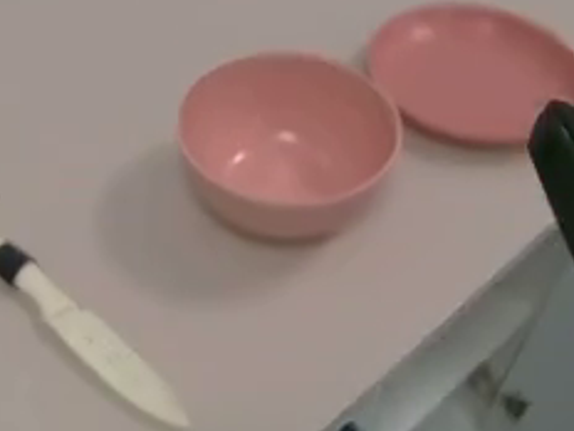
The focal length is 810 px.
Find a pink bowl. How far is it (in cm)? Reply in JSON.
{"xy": [290, 132], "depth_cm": 60.4}
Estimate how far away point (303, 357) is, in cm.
49.2
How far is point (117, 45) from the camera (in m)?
0.738
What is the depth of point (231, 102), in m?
0.593
